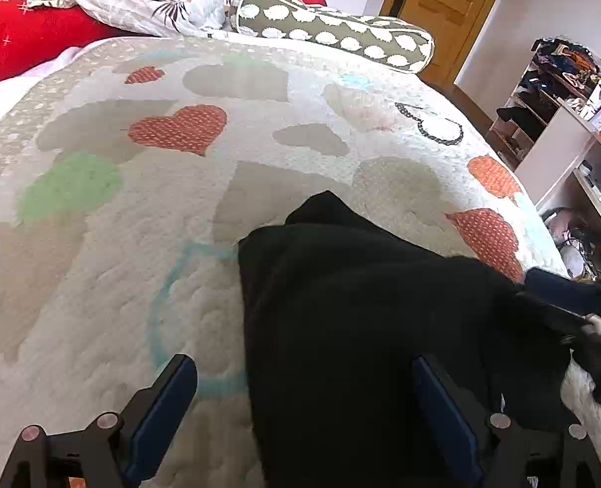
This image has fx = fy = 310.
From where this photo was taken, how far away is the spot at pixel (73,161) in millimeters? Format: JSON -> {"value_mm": 196}
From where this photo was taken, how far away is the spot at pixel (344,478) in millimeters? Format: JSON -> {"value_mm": 84}
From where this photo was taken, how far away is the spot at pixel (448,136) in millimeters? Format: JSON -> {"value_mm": 348}
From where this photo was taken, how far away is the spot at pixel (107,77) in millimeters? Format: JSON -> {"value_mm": 279}
